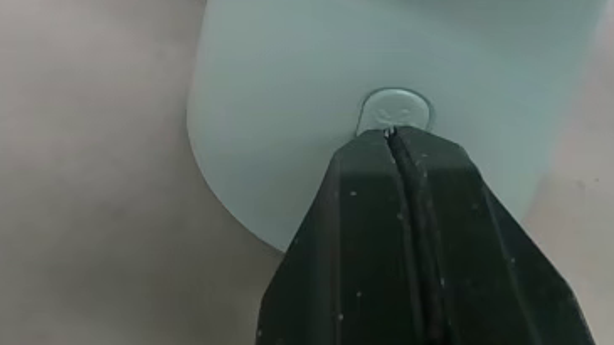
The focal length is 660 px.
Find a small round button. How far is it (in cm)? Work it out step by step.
Position in the image: (394, 111)
Opposite edges: (360, 112), (429, 106)
Apparent span = √((429 − 360)² + (112 − 106)²) = 69 px
Actual span ≈ 1.0 cm
Distance from the camera = focal length × actual span ÷ apparent span = 660 × 1.0 ÷ 69 = 9.6 cm
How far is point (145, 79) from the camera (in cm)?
14.6
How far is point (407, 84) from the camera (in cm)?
9.7
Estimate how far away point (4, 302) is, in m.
0.106
